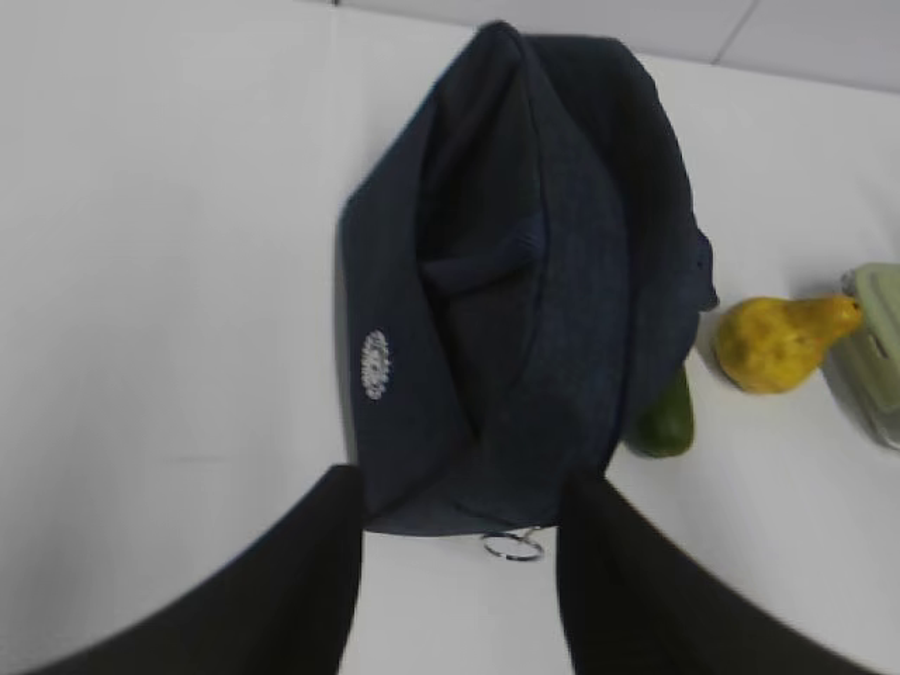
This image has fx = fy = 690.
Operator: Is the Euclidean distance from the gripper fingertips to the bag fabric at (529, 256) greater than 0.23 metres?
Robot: No.
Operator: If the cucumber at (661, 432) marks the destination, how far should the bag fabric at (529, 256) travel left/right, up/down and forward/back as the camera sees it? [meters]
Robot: Right by 0.094 metres / down by 0.089 metres / forward by 0.157 metres.
